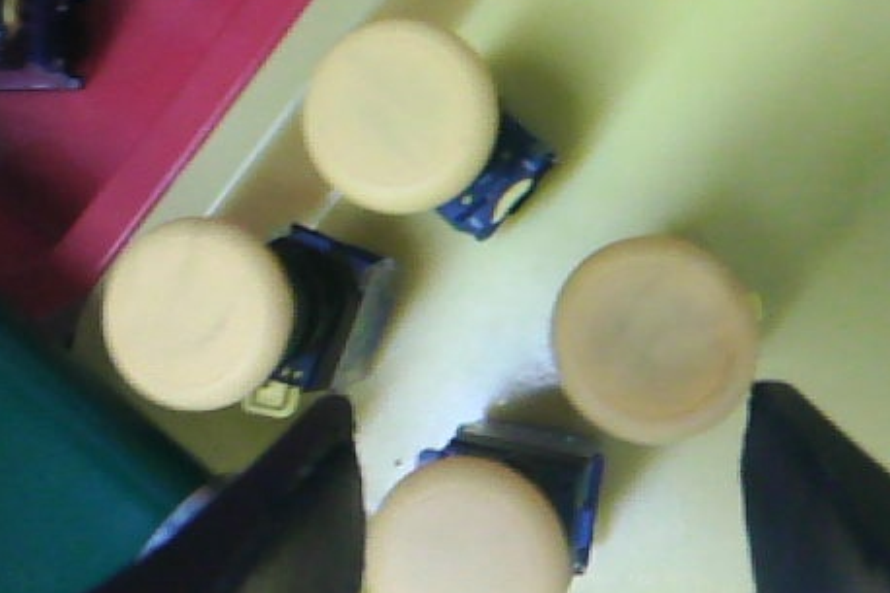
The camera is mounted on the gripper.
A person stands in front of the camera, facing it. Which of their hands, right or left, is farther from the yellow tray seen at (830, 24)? right
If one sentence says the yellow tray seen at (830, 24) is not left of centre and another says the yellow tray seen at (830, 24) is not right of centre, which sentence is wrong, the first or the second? the second
